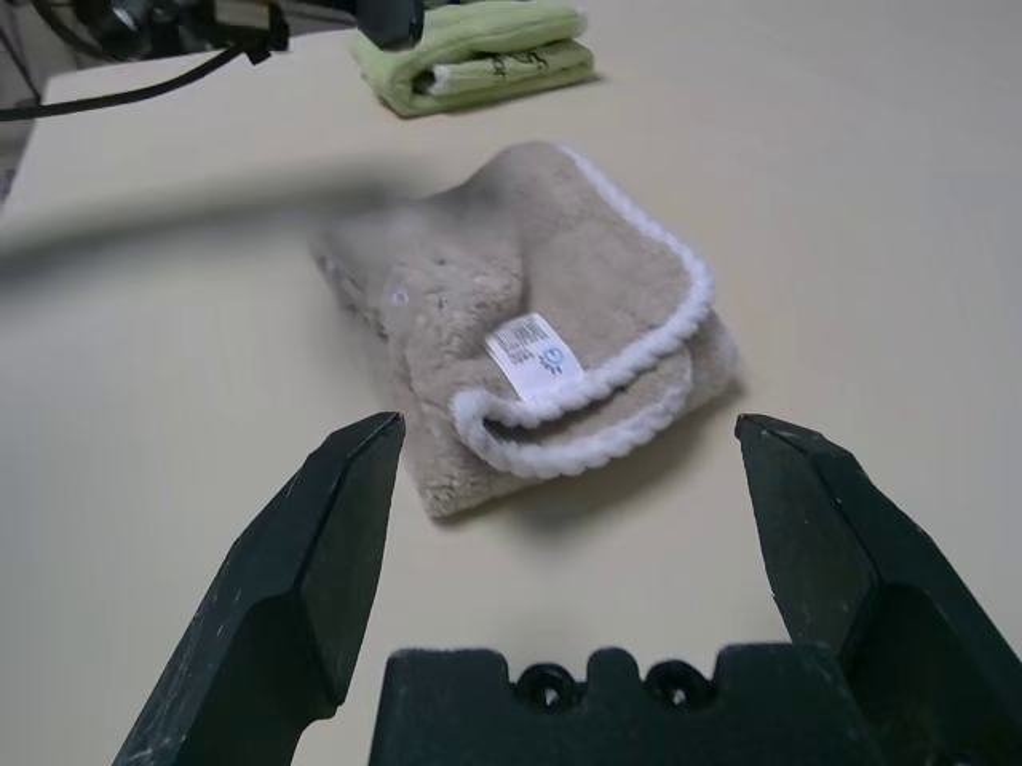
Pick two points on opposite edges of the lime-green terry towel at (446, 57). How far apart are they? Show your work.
Real size ≈ 17.0 cm
Edges: (363, 73), (578, 34)
Size in the image = √((578 − 363)² + (73 − 34)²) = 219 px
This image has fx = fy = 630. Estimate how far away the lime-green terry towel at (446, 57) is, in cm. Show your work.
Distance = focal length × real size / size in the image = 630 × 17.0 / 219 = 48.9 cm
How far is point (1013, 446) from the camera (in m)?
0.23
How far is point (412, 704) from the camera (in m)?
0.06
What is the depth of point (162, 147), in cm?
43.8
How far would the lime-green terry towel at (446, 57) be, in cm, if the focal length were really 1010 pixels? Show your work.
Distance = focal length × real size / size in the image = 1010 × 17.0 / 219 = 78.4 cm
